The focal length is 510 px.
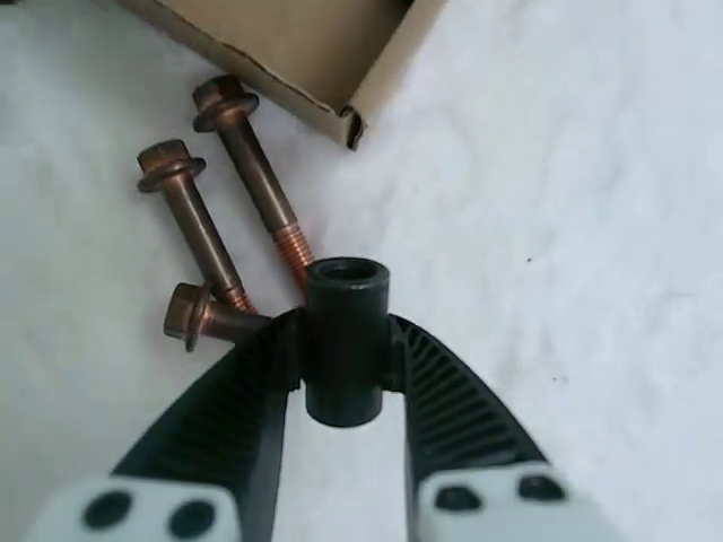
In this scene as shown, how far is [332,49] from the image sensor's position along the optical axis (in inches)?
6.31

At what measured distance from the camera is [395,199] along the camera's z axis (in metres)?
0.163

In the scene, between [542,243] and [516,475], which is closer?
[516,475]

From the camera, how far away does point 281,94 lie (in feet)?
0.457

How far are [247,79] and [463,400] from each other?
11.0 cm

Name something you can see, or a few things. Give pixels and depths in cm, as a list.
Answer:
- upright black sleeve (347, 340): 11.3 cm

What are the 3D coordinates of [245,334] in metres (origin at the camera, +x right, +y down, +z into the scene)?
(-0.036, 0.018, 0.147)

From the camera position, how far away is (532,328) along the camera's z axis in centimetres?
16.5

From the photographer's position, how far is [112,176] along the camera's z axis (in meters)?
0.161

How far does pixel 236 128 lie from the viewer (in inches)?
5.77

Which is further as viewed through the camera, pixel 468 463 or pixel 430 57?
pixel 430 57

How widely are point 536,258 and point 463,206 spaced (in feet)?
0.094

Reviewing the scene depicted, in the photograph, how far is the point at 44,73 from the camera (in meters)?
0.161

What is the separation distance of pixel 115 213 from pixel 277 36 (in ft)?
0.247

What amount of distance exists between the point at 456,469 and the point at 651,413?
0.373 ft

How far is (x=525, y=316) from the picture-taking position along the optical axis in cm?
16.4

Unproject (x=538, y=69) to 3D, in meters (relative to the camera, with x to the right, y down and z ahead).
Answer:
(0.053, -0.065, 0.164)
